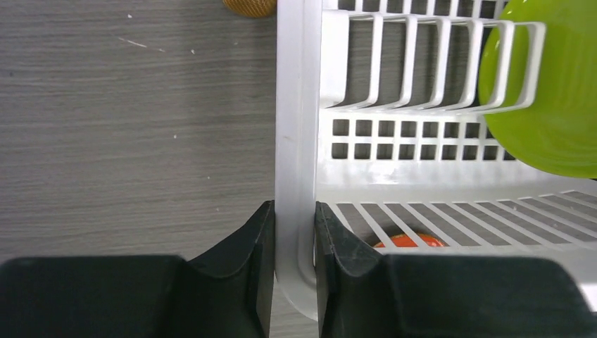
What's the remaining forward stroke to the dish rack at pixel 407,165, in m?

0.095 meters

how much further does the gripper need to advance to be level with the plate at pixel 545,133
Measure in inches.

2.9 inches

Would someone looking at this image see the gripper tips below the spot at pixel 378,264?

no

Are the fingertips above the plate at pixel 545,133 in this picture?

no

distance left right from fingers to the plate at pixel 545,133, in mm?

right: 179 millimeters

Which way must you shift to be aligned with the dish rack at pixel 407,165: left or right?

right

